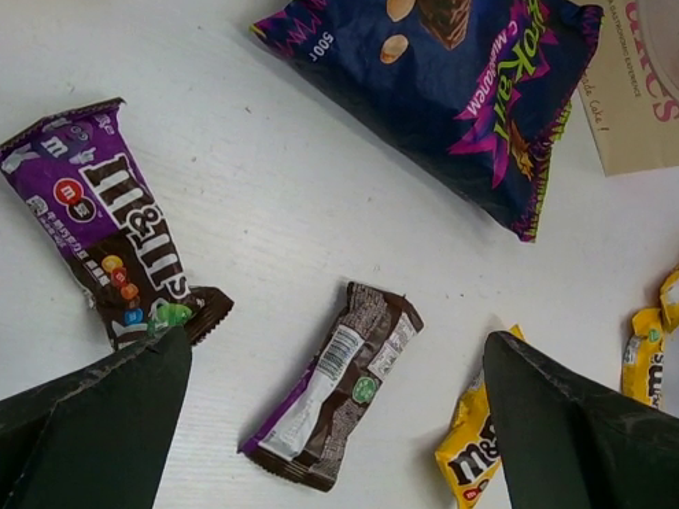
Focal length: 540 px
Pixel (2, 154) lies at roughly 22.0 cm from the camera.
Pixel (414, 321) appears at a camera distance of 34.7 cm.
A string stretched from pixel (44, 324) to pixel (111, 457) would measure 17.2 cm.
